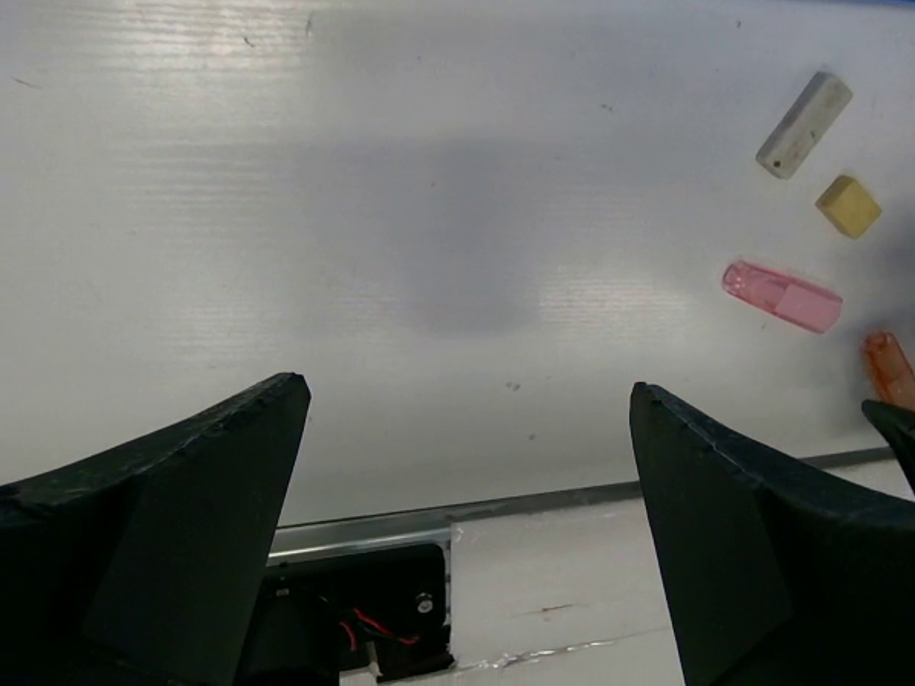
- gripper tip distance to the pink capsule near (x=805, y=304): 29.4 cm
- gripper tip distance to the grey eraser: 28.0 cm
